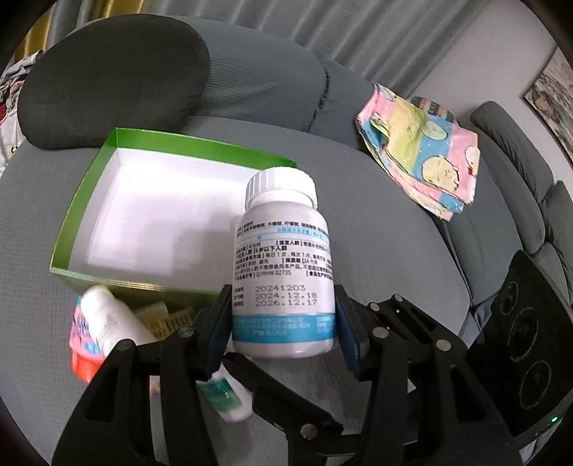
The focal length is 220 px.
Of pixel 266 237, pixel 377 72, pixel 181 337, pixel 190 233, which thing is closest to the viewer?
pixel 181 337

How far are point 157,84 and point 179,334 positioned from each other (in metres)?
0.345

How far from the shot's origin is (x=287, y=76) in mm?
454

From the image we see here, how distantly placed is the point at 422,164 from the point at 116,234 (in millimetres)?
910

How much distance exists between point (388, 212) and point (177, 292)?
1.719 feet

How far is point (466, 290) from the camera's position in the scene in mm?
598

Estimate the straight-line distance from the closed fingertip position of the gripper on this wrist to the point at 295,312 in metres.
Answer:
0.053

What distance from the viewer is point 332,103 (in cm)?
53.7

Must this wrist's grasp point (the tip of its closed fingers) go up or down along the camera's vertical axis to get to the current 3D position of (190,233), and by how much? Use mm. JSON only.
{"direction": "up", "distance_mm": 35}

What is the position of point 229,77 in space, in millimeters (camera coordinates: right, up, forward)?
(-131, 355, 394)

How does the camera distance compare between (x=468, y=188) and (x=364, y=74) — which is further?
(x=364, y=74)

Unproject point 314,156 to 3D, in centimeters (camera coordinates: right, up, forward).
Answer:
(6.4, 18.5, 49.7)

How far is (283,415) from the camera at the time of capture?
0.060 m

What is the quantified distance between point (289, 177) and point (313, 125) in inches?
22.16

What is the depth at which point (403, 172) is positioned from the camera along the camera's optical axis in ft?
2.310

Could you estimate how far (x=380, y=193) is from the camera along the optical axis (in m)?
0.562

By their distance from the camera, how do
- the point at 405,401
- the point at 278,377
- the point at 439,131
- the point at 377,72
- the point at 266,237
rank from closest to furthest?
the point at 405,401 < the point at 266,237 < the point at 278,377 < the point at 439,131 < the point at 377,72

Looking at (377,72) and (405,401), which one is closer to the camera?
(405,401)

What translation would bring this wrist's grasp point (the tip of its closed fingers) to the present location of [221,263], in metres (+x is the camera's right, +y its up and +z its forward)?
(-0.079, 0.000, 0.121)

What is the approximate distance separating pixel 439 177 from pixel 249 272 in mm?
852

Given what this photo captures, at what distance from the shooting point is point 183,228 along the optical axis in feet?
0.825

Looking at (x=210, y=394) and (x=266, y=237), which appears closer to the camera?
(x=266, y=237)

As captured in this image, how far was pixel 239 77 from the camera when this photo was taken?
15.91 inches

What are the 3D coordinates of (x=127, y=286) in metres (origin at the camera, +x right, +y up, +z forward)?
(-0.123, -0.041, 0.133)

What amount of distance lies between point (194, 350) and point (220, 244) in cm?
20.8

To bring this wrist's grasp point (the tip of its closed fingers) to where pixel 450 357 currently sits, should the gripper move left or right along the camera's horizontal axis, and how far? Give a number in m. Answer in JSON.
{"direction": "right", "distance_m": 0.058}

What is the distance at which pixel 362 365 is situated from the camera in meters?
0.062
